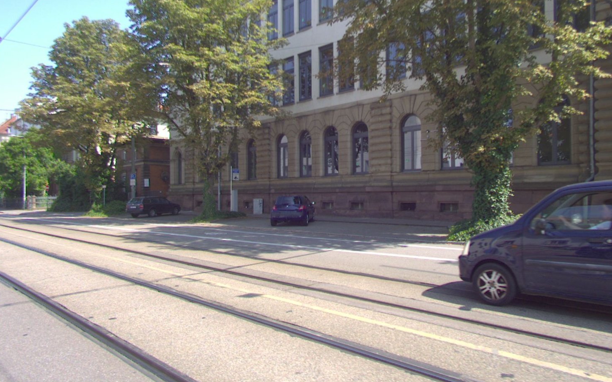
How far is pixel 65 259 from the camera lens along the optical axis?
30.4 ft

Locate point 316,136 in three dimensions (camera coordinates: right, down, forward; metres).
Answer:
(0.67, -3.25, 25.83)

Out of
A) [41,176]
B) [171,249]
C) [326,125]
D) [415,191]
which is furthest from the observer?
[41,176]

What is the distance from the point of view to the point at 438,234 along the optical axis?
45.5ft

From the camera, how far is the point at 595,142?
15081 millimetres

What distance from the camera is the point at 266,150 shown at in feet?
95.8

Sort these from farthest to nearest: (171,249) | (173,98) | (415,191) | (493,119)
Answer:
(173,98), (415,191), (493,119), (171,249)

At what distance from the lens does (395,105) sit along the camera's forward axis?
21749mm

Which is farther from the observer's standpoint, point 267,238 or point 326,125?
point 326,125

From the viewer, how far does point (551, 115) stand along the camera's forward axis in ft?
38.6

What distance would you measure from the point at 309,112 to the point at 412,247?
17.0 meters

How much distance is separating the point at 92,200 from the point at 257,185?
22823 millimetres

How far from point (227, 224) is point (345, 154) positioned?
7856 mm

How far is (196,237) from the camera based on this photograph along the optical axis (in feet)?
45.4

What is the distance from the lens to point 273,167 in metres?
28.8

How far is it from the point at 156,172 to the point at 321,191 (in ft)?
87.6

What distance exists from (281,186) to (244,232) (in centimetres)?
1229

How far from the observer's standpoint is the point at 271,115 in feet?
84.1

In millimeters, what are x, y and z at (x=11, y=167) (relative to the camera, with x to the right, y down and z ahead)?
(-34963, -2810, 51284)

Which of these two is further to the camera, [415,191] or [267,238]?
[415,191]

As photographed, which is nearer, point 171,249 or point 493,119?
point 171,249

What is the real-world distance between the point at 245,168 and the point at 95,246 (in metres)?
19.7

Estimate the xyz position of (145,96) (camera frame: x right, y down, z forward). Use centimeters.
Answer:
(-848, -489, 2251)
